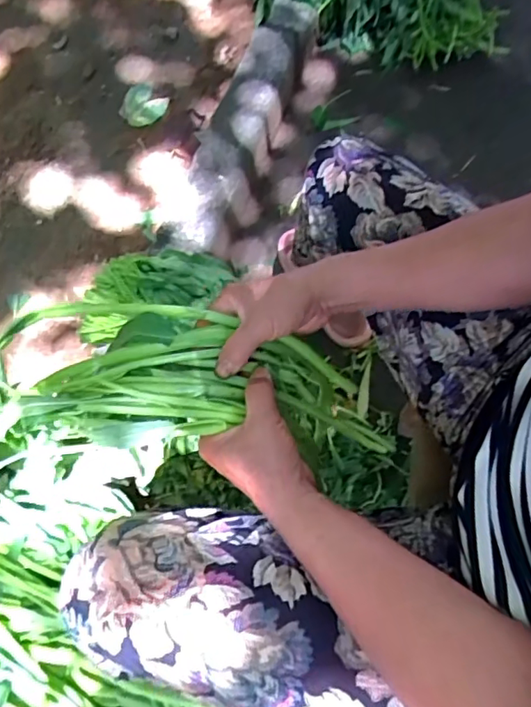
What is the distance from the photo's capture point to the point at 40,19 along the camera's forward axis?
118.7cm

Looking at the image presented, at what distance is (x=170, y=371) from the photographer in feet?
1.44

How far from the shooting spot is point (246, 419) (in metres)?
0.42

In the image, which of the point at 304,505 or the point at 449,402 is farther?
the point at 449,402

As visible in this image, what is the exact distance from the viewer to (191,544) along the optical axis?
382 millimetres

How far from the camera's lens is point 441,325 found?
1.528ft

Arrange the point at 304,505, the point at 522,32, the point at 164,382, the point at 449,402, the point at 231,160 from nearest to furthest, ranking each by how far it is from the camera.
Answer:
1. the point at 304,505
2. the point at 164,382
3. the point at 449,402
4. the point at 231,160
5. the point at 522,32

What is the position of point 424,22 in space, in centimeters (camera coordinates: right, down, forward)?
(32.6, -67.9, 105.0)

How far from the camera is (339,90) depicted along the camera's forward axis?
1.09 m

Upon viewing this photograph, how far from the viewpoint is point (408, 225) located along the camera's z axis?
462 millimetres

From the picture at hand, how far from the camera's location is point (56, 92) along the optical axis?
1.06 m

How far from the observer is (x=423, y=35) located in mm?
1066

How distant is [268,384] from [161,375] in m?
0.09

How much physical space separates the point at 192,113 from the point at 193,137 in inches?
2.34

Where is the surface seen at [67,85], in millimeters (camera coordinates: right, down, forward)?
(-400, -542, 1062)

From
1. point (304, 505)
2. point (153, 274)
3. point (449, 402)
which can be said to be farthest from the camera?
point (153, 274)

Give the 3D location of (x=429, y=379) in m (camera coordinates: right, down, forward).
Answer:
(0.149, 0.023, 0.495)

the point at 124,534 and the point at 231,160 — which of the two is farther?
the point at 231,160

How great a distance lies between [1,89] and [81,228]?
1.330ft

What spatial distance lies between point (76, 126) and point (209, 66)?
0.986 ft

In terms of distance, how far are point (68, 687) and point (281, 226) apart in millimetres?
722

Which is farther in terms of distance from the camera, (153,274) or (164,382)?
(153,274)

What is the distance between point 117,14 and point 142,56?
0.571ft
